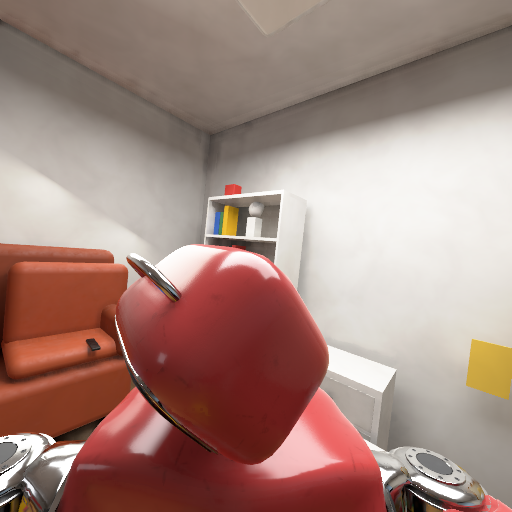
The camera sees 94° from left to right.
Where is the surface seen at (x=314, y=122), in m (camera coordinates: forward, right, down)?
(2.017, 0.496, -1.132)

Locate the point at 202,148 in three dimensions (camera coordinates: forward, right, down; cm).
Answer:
(286.4, -64.4, -129.4)

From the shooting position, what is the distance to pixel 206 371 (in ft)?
0.40

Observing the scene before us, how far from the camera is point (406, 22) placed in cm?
132.6

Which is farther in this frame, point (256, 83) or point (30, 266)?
point (256, 83)

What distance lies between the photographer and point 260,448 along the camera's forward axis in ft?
0.48

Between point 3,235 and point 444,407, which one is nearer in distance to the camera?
point 444,407

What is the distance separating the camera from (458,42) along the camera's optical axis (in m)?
1.41

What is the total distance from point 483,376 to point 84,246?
2.83 meters

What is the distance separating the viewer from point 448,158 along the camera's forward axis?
4.685 feet

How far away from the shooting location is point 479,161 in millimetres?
1339

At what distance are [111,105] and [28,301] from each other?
1.74 metres

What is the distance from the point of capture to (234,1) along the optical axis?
1.31 meters

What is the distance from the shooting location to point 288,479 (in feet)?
0.69

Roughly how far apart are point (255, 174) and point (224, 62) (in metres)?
0.92

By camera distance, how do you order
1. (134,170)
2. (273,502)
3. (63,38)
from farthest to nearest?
(134,170), (63,38), (273,502)

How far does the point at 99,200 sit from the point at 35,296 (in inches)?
36.87

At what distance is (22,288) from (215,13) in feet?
6.72

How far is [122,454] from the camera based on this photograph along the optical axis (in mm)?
217

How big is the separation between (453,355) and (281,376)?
1.73 meters

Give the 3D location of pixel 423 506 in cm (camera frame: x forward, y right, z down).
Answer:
(25.0, 17.6, 26.3)

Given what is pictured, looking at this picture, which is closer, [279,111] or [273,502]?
[273,502]

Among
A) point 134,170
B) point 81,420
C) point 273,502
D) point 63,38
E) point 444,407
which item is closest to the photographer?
point 273,502
